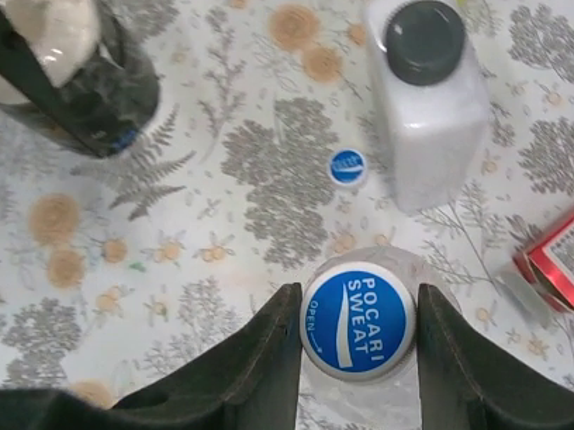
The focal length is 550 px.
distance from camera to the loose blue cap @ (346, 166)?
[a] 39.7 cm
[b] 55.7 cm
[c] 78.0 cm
[a] 39.7 cm
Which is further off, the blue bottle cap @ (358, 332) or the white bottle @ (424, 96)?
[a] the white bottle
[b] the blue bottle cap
[a] the white bottle
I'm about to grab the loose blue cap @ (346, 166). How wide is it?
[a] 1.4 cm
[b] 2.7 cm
[b] 2.7 cm
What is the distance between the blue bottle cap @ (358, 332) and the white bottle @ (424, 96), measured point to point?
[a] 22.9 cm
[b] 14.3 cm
[b] 14.3 cm
